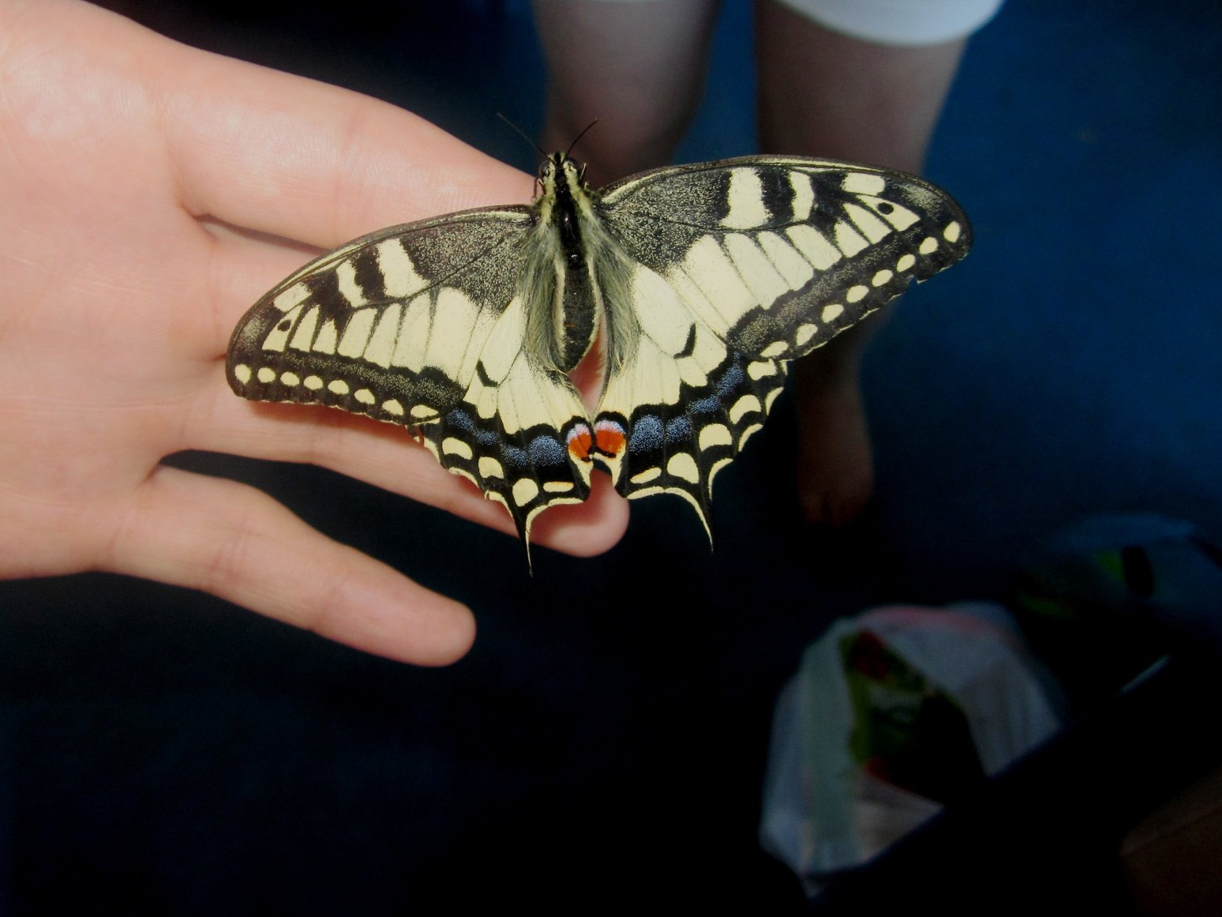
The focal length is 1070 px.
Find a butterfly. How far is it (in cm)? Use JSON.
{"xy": [620, 287], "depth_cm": 10.7}
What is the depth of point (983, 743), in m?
0.153
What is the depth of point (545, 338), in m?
0.107
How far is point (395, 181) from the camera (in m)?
0.106
